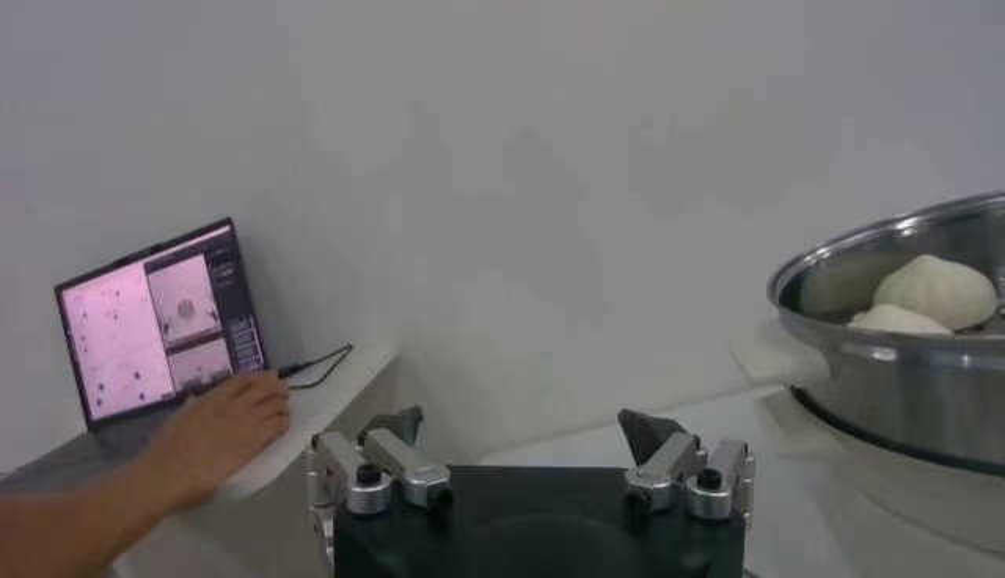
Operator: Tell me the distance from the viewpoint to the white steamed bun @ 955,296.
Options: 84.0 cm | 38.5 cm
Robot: 38.5 cm
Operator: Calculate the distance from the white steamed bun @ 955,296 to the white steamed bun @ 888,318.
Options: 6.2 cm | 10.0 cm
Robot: 10.0 cm
